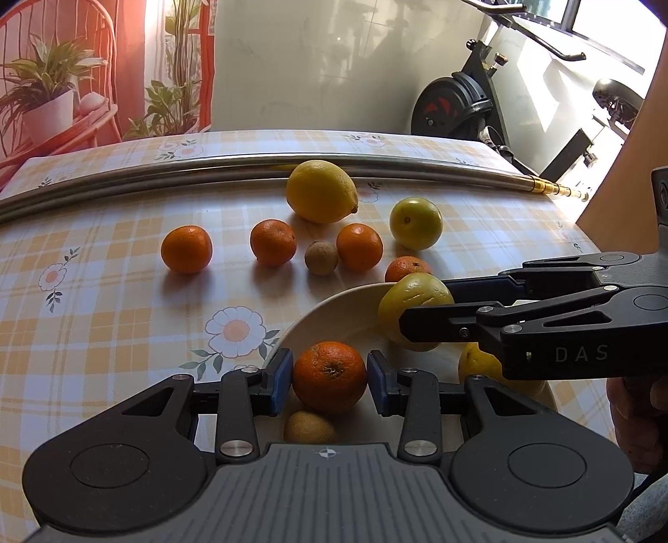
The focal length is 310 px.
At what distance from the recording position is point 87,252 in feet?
0.695

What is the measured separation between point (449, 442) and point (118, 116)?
905 mm

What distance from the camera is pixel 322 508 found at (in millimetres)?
43

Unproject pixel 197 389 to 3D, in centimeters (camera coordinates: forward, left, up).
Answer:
(8.9, 4.1, -3.4)

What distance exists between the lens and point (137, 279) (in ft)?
0.675

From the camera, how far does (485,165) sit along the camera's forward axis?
0.475 m

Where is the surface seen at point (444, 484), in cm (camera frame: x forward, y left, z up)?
(4.7, -2.2, -3.8)

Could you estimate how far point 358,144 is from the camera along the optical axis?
16.65 inches

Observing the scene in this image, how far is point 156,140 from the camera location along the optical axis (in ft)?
1.190

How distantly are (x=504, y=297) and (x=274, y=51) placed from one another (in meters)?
1.321

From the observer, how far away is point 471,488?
0.044m

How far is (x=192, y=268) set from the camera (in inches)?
8.11

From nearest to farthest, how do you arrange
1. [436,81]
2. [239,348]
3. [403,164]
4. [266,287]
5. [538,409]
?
[538,409]
[239,348]
[266,287]
[403,164]
[436,81]

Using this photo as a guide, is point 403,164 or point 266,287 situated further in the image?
point 403,164

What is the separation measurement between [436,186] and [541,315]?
12.16 inches

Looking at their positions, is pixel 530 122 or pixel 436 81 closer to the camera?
pixel 530 122

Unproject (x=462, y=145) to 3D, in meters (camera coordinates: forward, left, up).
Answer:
(0.533, -0.266, 0.271)

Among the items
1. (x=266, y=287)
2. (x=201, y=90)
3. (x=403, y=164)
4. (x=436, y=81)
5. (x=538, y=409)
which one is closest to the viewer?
(x=538, y=409)

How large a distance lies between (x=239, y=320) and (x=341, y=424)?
0.308ft

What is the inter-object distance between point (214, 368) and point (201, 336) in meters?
0.025

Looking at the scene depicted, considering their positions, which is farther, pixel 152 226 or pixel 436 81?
pixel 436 81

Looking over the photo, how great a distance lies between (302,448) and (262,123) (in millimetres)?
1438

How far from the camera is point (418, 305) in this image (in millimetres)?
161
